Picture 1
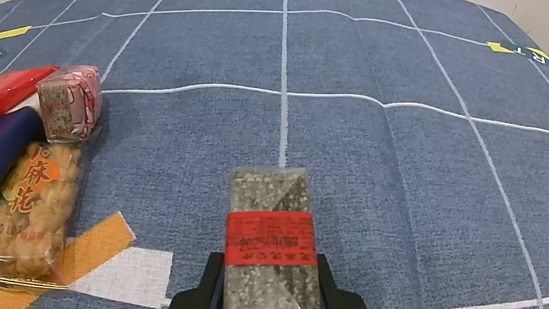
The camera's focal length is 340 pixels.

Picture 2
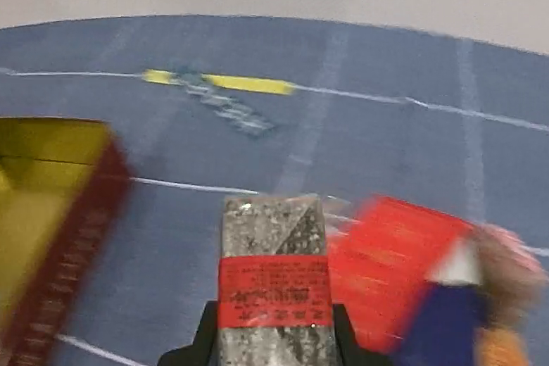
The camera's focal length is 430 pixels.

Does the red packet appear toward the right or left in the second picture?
right
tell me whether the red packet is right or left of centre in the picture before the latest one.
left
